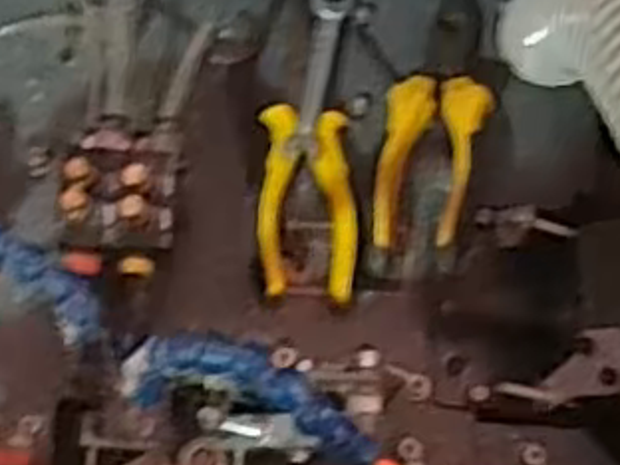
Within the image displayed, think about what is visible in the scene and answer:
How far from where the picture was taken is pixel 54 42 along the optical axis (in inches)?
24.91

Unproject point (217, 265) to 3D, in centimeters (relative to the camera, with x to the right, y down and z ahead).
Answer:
(-4.7, 1.7, 61.8)

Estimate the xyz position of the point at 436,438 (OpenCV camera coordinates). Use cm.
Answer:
(6.0, 9.9, 59.0)

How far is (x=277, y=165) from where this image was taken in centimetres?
60.9

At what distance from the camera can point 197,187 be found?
0.64 m

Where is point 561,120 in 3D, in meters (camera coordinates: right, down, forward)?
(0.128, -0.057, 0.647)

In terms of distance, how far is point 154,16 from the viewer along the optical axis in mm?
648

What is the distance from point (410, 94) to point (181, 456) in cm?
21.0

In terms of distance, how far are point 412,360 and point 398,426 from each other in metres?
0.04

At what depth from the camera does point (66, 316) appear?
1.574ft

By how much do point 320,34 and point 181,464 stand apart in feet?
0.74

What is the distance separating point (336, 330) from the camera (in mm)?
604

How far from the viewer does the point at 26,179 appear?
0.63 metres

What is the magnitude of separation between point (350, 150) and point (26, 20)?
0.18m

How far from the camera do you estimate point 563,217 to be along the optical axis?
62.3cm

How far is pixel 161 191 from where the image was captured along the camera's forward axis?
542 mm
